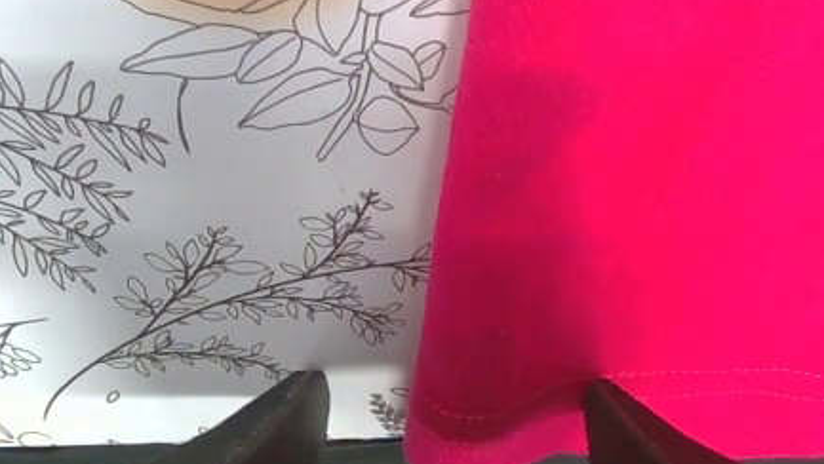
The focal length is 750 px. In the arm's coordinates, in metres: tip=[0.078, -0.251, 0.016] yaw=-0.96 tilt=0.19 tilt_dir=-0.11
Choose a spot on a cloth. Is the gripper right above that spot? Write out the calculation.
Cloth: at (760, 189)
Where the gripper would land: (448, 391)
Error right in the picture ≈ 0.053 m
Error up in the picture ≈ 0.045 m
Picture right, in the arm's axes = (cos(yaw), sin(yaw)) = (cos(-0.96), sin(-0.96)) = (0.574, -0.819)
Picture up, in the arm's axes = (-sin(yaw), cos(yaw)) = (0.819, 0.574)
Move = error right · picture right + error up · picture up = 0.053 · (0.574, -0.819) + 0.045 · (0.819, 0.574) = (0.067, -0.018) m
Target = tip + move = (0.078, -0.251) + (0.067, -0.018) = (0.145, -0.269) m
Distance to move = √(0.067² + (-0.018)²) = 0.069 m
Lined up (within 0.02 m)? 0.069 ≥ 0.02, so no
